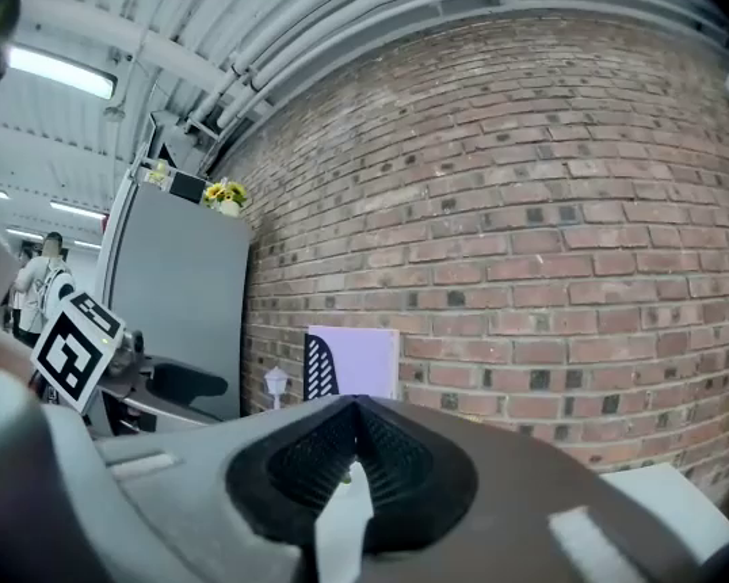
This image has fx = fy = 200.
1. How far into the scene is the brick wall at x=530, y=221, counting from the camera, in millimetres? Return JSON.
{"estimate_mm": 386}
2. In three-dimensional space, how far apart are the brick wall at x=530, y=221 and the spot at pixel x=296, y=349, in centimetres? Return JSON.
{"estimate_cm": 78.0}
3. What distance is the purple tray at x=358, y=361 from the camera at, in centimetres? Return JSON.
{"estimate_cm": 46.2}
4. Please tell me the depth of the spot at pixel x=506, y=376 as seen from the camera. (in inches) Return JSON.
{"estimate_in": 14.8}
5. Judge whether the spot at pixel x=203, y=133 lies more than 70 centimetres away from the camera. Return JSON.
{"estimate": true}
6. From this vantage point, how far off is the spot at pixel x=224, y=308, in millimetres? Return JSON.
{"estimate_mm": 719}
